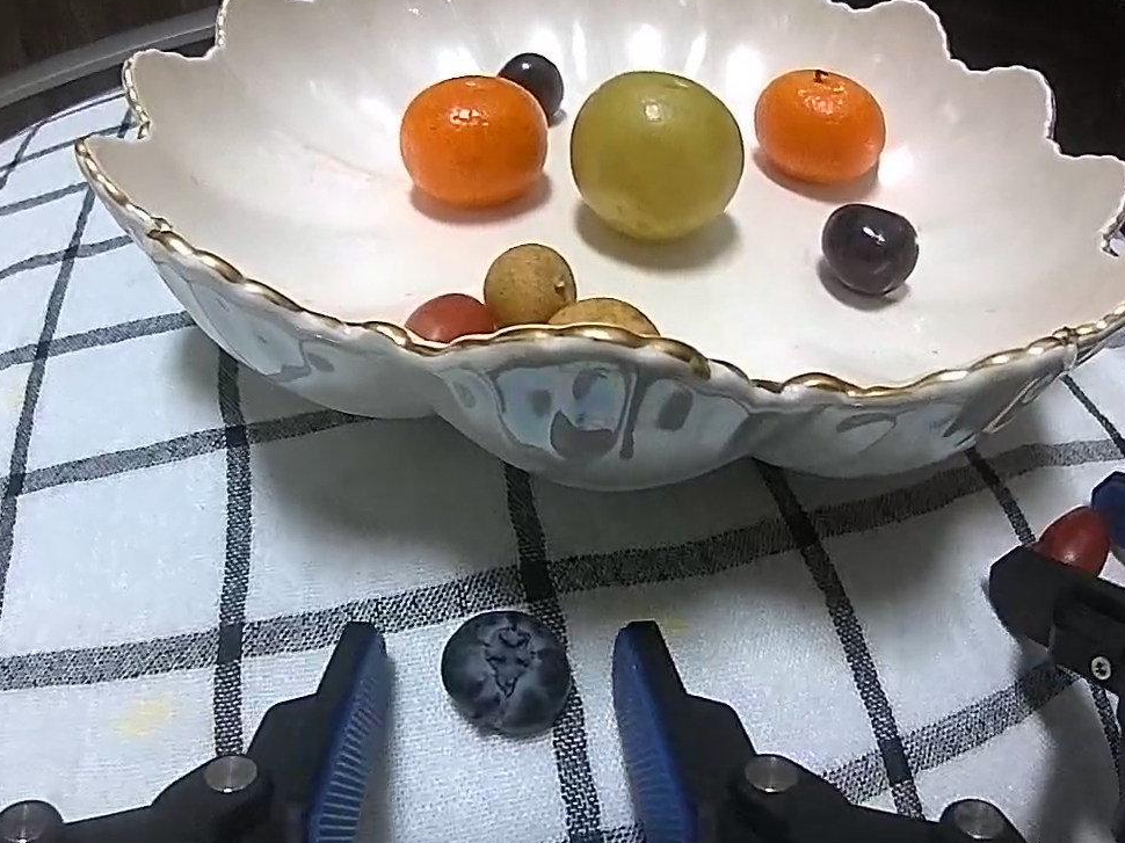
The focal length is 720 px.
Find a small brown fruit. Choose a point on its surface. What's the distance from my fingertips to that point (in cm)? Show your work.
Where the fingertips would meet: at (497, 645), depth ≈ 13.1 cm
Small brown fruit: at (529, 285), depth ≈ 15.4 cm
Ahead = object depth − fingertip depth = 15.4 − 13.1 = 2.3 cm
Right of the fingertips ≈ 0.7 cm
Down from the fingertips ≈ -7.3 cm
Straight-line distance = √(ahead² + right² + down²) = √(2.3² + 0.7² + (-7.3)²) = 7.7 cm
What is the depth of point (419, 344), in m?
0.090
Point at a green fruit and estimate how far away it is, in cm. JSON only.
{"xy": [658, 154], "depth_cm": 16.3}
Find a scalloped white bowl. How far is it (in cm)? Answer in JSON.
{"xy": [265, 186], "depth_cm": 19.1}
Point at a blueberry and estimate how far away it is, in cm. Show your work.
Position in the image: (503, 662)
Edge pixels: (461, 626), (554, 719)
Apparent size = √((554 − 461)² + (719 − 626)²) = 132 px
Actual size ≈ 2.2 cm
Distance from the camera = focal length × actual size / apparent size = 720 × 2.2 / 132 = 12.0 cm
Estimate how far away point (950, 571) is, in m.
0.133
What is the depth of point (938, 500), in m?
0.145
